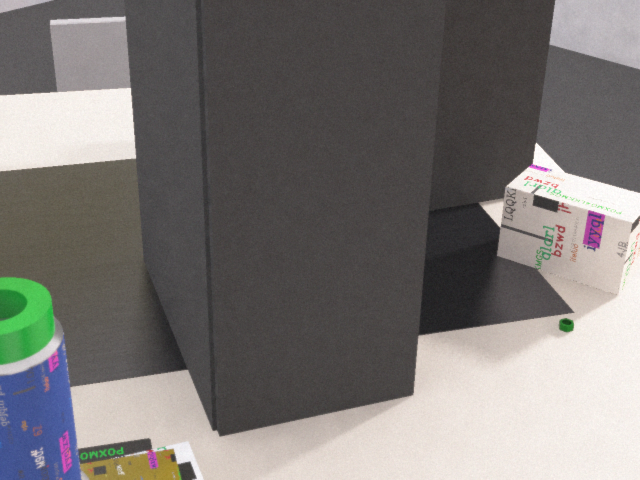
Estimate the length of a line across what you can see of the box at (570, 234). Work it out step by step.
Physical span ~ 10.1 cm
Endpoints: (559, 275), (585, 179)
Span in the image = sqrt((585 - 559)**2 + (275 - 179)**2) = 99 px
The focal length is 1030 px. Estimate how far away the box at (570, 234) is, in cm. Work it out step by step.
Distance from the camera = focal length * physical span / span in the image = 1030 * 10.1 / 99 = 105.1 cm
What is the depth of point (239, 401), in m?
0.80
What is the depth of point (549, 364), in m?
0.91
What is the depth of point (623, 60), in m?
4.24
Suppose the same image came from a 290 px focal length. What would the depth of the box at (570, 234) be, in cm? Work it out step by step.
Distance from the camera = focal length * physical span / span in the image = 290 * 10.1 / 99 = 29.6 cm
